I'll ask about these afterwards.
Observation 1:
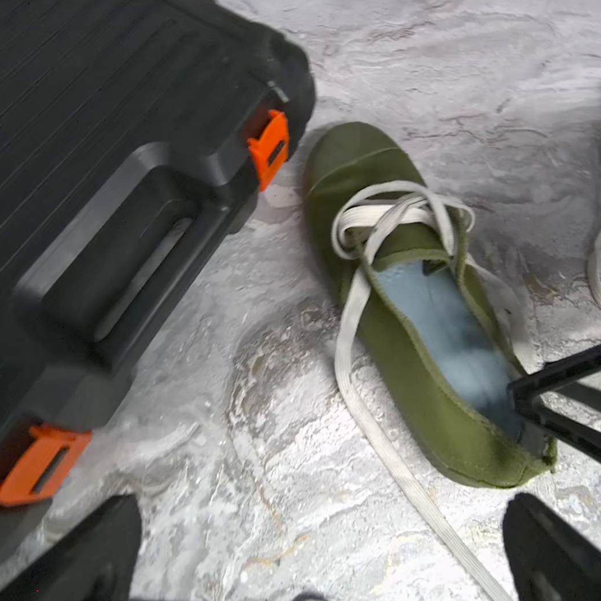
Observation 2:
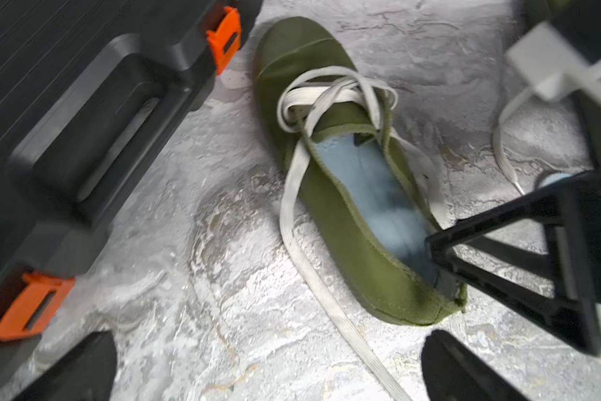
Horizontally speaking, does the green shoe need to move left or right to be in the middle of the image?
left
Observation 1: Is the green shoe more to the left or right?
right
